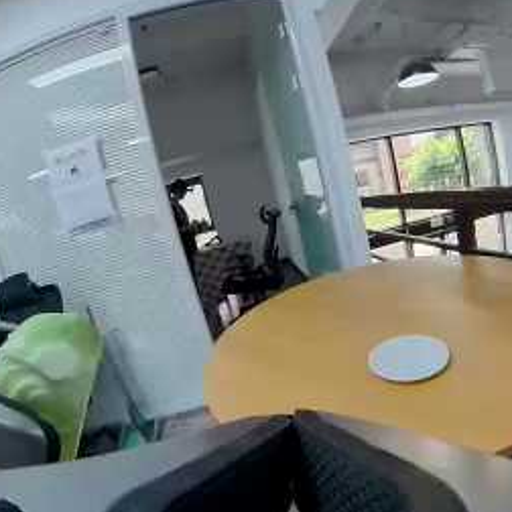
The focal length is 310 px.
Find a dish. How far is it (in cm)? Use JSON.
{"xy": [411, 358], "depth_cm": 54.6}
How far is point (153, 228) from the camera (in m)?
1.53
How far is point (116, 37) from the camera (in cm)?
130.0
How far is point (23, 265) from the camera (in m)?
1.36
